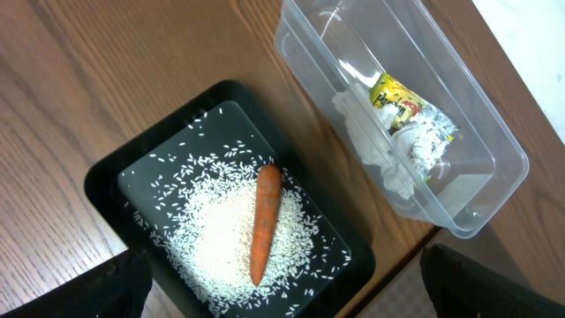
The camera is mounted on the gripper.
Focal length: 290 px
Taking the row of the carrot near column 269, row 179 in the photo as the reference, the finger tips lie below it.
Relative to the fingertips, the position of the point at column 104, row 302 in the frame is lower.
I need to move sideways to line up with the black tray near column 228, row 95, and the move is 6.6 centimetres to the left.
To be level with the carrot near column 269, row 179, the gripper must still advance 20.1 centimetres.
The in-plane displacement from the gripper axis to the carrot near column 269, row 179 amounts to 1.6 centimetres to the left and 8.5 centimetres down.
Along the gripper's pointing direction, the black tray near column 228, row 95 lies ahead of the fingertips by 26.2 centimetres.
